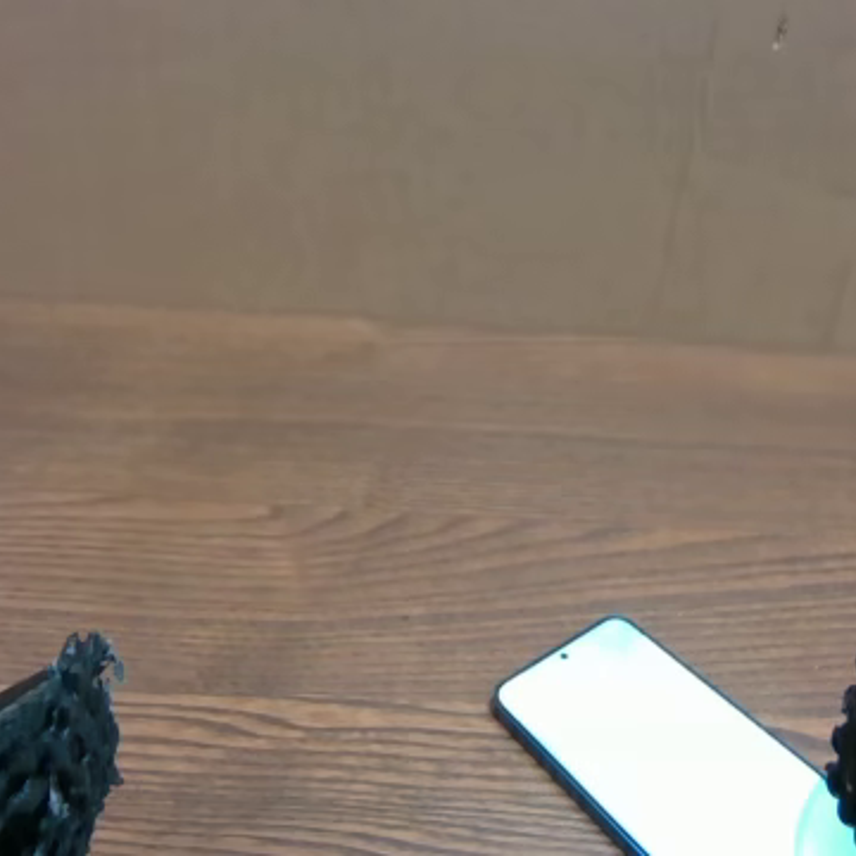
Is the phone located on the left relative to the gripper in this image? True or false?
false
